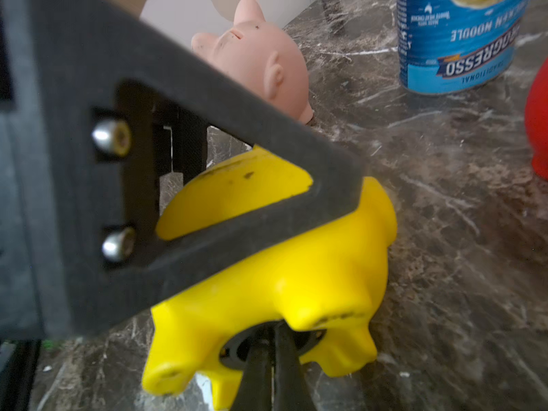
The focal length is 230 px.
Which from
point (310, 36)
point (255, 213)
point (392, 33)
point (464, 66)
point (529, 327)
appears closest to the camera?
point (255, 213)

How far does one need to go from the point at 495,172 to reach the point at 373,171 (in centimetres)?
7.3

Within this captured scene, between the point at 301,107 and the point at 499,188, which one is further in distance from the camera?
the point at 301,107

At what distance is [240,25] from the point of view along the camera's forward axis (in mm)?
218

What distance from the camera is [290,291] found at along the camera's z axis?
7.0cm

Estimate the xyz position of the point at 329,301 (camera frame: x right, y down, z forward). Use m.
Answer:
(0.016, 0.026, 0.067)

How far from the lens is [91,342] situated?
8.49 inches

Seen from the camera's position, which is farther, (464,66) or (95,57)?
(464,66)

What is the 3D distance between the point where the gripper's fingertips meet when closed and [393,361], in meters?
0.070

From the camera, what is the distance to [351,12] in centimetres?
38.2

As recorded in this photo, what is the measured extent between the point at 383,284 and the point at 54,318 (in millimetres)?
95

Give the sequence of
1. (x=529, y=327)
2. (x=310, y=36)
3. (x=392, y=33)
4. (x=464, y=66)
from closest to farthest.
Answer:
(x=529, y=327)
(x=464, y=66)
(x=392, y=33)
(x=310, y=36)

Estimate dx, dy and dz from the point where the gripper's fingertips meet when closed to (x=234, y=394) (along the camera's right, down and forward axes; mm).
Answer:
(-18, 32, 12)

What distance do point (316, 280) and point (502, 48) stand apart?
23.0cm

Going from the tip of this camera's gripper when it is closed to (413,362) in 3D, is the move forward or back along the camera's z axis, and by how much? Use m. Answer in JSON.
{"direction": "forward", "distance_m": 0.020}

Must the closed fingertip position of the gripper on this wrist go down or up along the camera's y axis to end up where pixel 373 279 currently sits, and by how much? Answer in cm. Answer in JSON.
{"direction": "up", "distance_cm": 2.6}

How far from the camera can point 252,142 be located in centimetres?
5.6

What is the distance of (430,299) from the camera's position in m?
0.126

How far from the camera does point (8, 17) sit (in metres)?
0.034

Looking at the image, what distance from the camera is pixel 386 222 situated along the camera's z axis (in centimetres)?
9.6

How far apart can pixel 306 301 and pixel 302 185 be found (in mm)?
34

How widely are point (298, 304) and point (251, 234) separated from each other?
2.5 centimetres

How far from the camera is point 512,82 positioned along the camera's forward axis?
0.180m

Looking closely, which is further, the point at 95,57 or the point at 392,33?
the point at 392,33

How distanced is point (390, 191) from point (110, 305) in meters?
0.176

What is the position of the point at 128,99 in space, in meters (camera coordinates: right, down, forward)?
(-0.029, -0.020, 0.046)

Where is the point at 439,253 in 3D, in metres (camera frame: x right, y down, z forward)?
(0.098, 0.027, 0.136)
